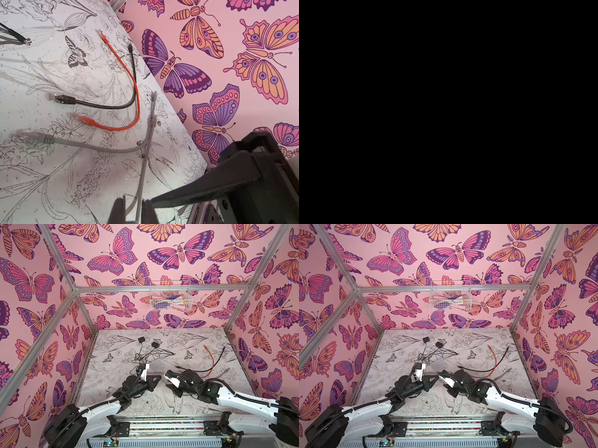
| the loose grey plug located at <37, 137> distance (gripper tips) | 18.8 cm |
